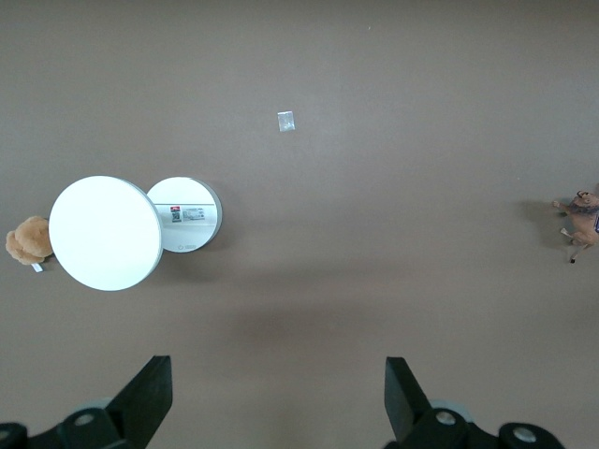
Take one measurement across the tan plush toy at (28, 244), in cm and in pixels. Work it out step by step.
Physical span ≈ 7.0 cm
Endpoints: (25, 221), (31, 264)
Span in the image = sqrt((31 - 25)^2 + (264 - 221)^2) = 43 px
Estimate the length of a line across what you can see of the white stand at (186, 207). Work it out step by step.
Physical span ≈ 11.2 cm
Endpoints: (177, 177), (198, 247)
Span in the image = sqrt((198 - 177)^2 + (247 - 177)^2) = 73 px
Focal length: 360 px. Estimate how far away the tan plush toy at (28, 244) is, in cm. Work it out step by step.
Distance = focal length * physical span / span in the image = 360 * 7.0 / 43 = 58.6 cm
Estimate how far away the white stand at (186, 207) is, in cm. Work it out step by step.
Distance = focal length * physical span / span in the image = 360 * 11.2 / 73 = 55.2 cm
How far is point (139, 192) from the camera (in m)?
0.354
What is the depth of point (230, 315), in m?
0.614
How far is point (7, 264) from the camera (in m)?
0.597
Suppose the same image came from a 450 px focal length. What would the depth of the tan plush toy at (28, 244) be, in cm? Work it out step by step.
Distance = focal length * physical span / span in the image = 450 * 7.0 / 43 = 73.3 cm
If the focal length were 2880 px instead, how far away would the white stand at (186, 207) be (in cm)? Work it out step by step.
Distance = focal length * physical span / span in the image = 2880 * 11.2 / 73 = 441.9 cm
